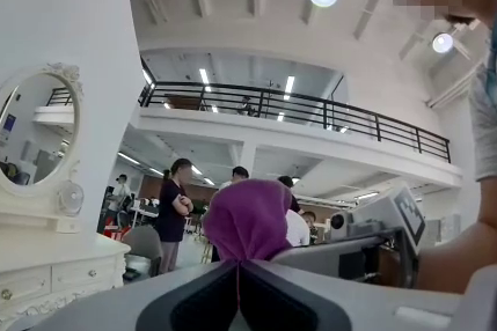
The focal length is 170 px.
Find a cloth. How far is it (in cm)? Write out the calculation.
Pixel: (247, 220)
Edges: (204, 219), (286, 219)
Apparent size = 286 - 204 = 82 px
True size ~ 6.0 cm
Distance from the camera = focal length * true size / apparent size = 170 * 6.0 / 82 = 12.4 cm
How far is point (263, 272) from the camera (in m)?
0.088
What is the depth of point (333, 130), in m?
3.161
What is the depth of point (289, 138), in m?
2.955
